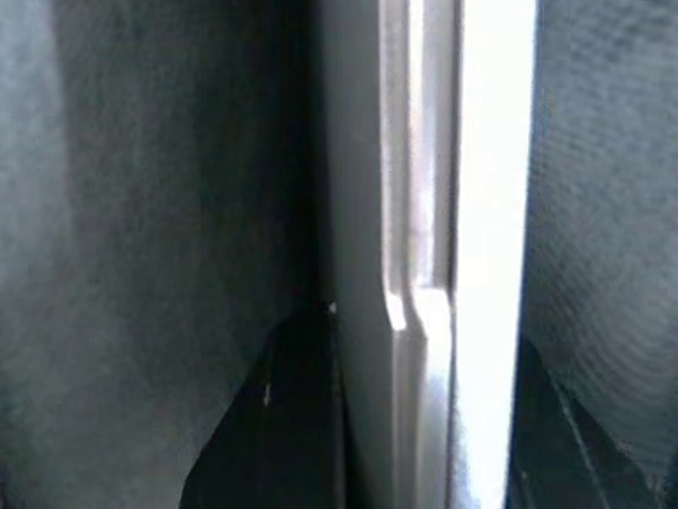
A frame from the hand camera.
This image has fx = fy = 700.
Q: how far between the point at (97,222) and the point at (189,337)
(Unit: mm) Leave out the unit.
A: 21
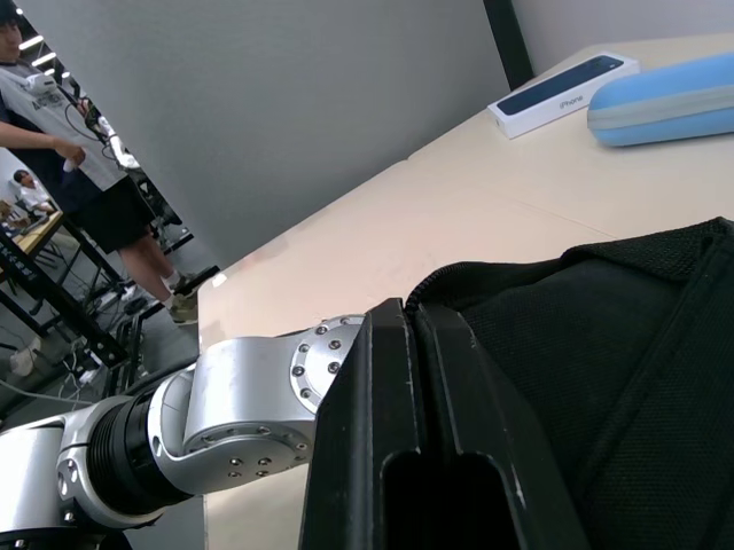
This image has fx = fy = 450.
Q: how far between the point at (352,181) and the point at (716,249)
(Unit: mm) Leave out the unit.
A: 675
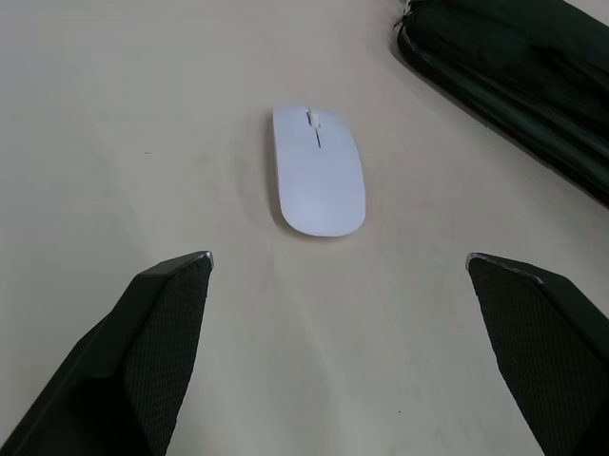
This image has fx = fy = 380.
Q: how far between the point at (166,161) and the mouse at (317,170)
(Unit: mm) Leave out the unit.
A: 92
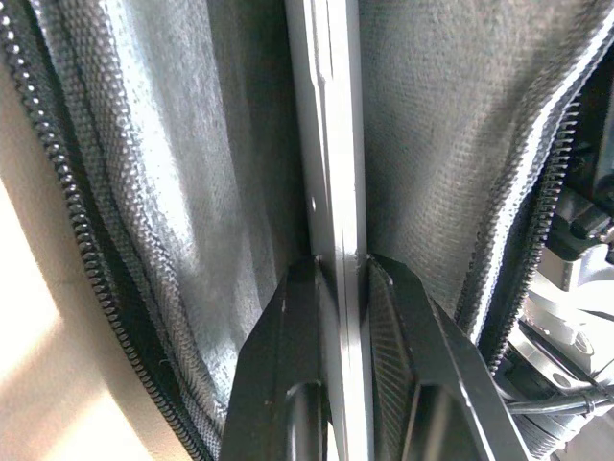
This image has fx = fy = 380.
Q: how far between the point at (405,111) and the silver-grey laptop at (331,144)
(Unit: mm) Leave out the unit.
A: 21
